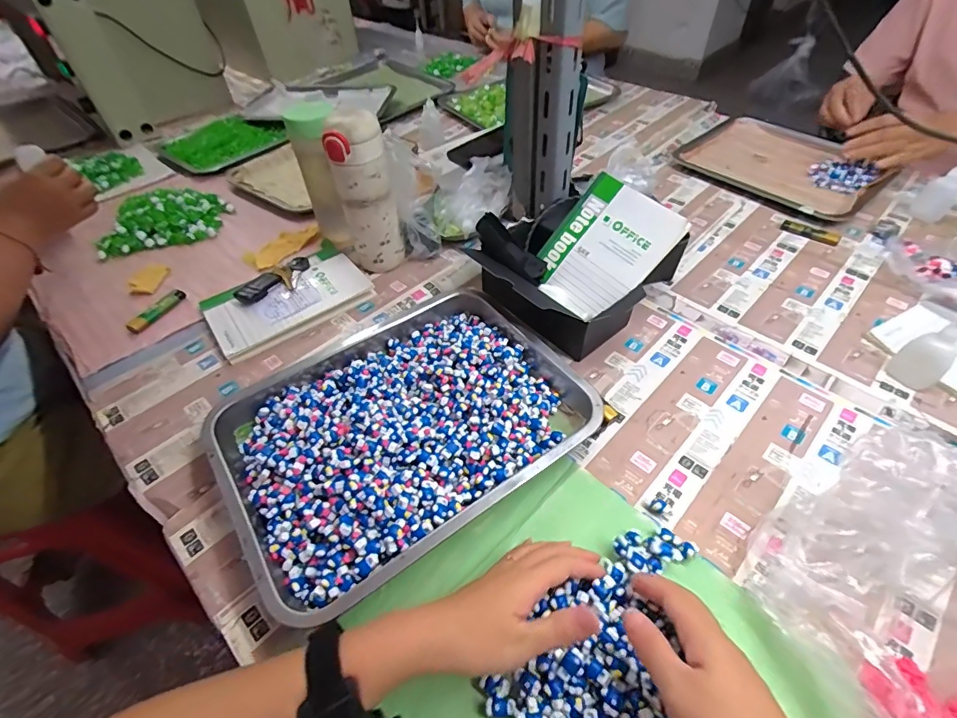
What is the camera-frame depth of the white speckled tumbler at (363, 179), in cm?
58.9
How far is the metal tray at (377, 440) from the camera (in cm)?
47.2
